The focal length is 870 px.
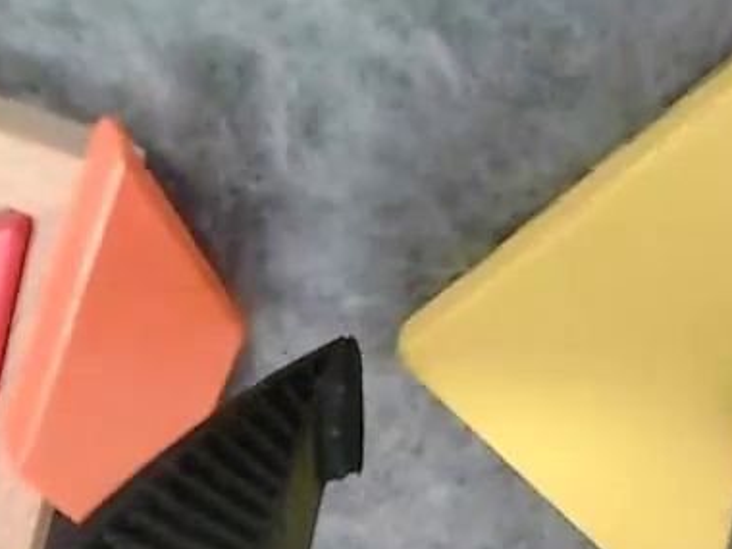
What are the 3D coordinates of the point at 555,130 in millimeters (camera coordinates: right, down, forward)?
(24, -18, 110)

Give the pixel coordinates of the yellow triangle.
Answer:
[623,349]

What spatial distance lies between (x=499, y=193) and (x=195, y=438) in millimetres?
49

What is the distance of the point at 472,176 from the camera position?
0.372 feet

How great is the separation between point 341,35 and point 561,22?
0.088 feet

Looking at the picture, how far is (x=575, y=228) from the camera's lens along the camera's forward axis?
4.08 inches

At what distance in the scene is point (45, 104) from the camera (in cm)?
11.4

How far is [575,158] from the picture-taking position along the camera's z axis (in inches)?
4.37

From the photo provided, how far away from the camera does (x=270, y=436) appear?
0.343 feet

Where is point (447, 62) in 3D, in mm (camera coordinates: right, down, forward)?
(10, -26, 107)

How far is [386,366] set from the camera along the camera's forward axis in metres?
0.128

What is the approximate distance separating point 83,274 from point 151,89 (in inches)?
1.00

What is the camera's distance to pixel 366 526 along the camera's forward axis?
14.4 cm

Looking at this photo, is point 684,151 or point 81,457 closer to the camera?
point 684,151

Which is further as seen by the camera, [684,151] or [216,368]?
[216,368]

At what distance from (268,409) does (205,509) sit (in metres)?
0.017

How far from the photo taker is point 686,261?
0.344 ft
